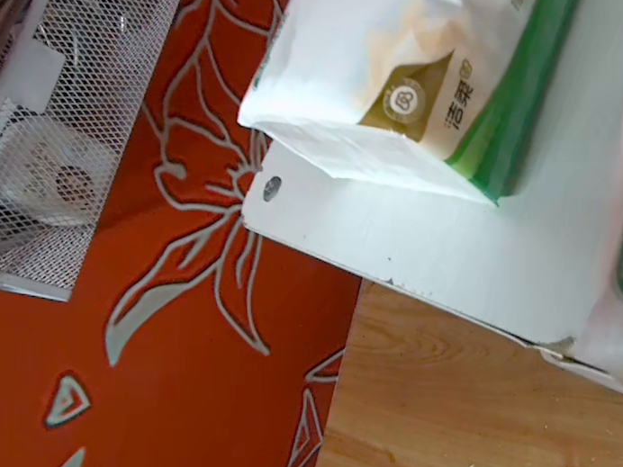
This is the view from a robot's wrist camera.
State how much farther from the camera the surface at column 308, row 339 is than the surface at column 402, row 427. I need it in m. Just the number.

0.146

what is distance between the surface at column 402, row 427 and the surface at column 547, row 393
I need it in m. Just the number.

0.181

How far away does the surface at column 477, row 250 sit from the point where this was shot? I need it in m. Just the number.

0.185

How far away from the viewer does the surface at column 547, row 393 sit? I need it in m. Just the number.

0.523

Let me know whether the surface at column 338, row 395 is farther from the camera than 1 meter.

no

